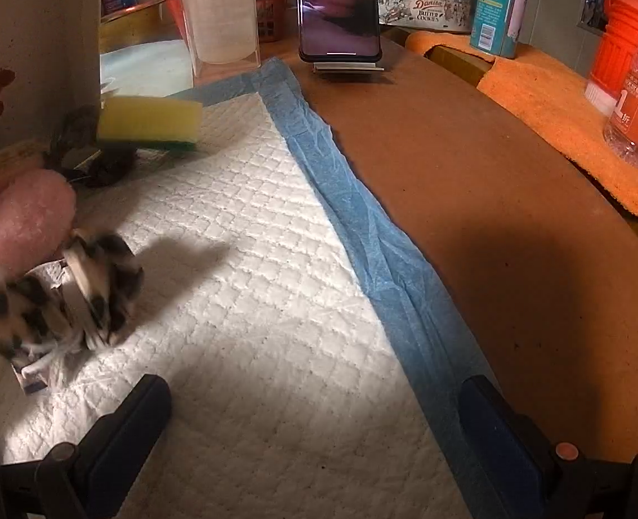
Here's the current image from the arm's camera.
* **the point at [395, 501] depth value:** 0.087 m
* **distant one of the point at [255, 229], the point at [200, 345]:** The point at [255, 229]
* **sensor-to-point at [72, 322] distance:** 0.103 m
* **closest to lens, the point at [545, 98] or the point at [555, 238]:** The point at [555, 238]
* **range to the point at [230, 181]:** 0.180 m
